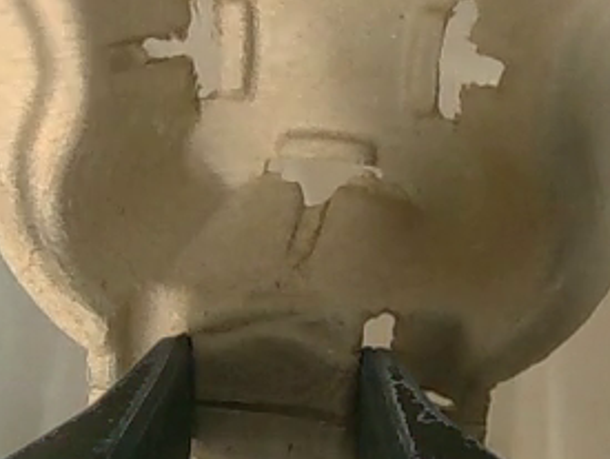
From the viewpoint of this photo, the surface at (x=491, y=94) is 6.0 inches away.
From the viewpoint of this photo, the surface at (x=293, y=100) is 6.7 inches away.
From the viewpoint of this photo, the surface at (x=43, y=194) is 5.6 inches away.
From the viewpoint of this photo, the surface at (x=584, y=165) is 5.0 inches away.
From the viewpoint of this photo, the surface at (x=460, y=54) is 6.3 inches away.
